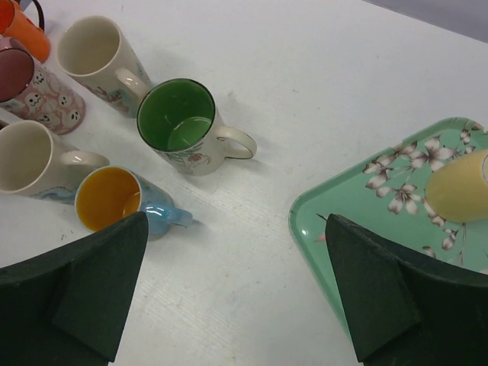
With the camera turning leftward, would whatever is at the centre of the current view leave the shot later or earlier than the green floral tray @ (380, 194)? later
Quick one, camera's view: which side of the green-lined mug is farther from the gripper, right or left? left
